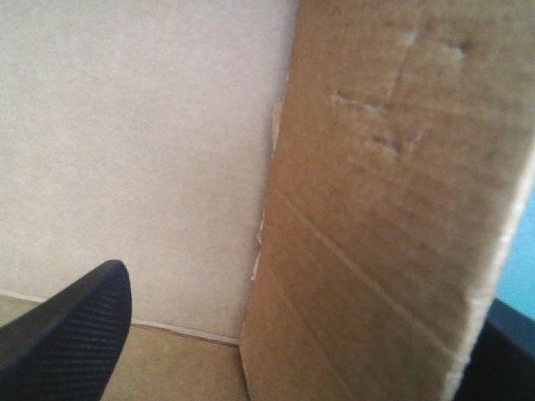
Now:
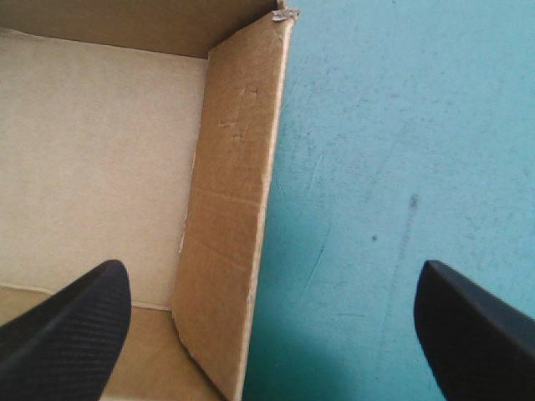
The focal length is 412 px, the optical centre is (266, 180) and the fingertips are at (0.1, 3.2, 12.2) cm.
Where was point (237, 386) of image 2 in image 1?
out of view
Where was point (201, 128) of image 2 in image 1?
[290, 83]
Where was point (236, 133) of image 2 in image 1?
[382, 135]
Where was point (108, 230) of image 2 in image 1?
[137, 230]
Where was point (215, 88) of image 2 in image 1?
[325, 9]
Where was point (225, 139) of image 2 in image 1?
[349, 137]
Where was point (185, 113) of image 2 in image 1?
[250, 45]
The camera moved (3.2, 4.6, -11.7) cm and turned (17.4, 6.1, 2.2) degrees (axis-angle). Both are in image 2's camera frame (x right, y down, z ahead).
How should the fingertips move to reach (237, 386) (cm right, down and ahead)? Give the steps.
In image 1: out of view, so can't triangulate
Depth ≈ 17.0 cm
Right of the camera = (x - centre x) · depth / focal length = (237 - 266) · 17.0 / 412 = -1.2 cm
Down from the camera = (y - centre y) · depth / focal length = (386 - 180) · 17.0 / 412 = 8.5 cm
Offset = (right, down, depth) - fingertips = (-1.2, 8.5, 17.0) - (0.1, 3.2, 12.2) = (-1.3, 5.3, 4.8) cm
Between the fingers? no
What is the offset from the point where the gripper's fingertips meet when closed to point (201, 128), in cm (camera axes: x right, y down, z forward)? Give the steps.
In image 1: (290, 83)
Lens distortion: small
With the camera's turn undone = (290, 83) rotated by (-17.4, -6.1, -2.2) degrees = (244, 210)
Parallax in y = 210 - 128 = 82 px
Pixels from centre = 210 - 180 = 30 px
Depth = (focal length · move down - pixels from centre · move ahead) / parallax = (412 · 4.6 - 30 · (-11.7)) / 82 = (1895.2 - (-351)) / 82 = 2246.2 / 82 = 27.4 cm
Right of the camera = (x - centre x) · depth / focal length = (201 - 266) · 27.4 / 412 = -4.3 cm
Down from the camera = (y - centre y) · depth / focal length = (128 - 180) · 27.4 / 412 = -3.5 cm
Offset = (right, down, depth) - fingertips = (-4.3, -3.5, 27.4) - (0.1, 3.2, 12.2) = (-4.4, -6.7, 15.2) cm
Between the fingers? no
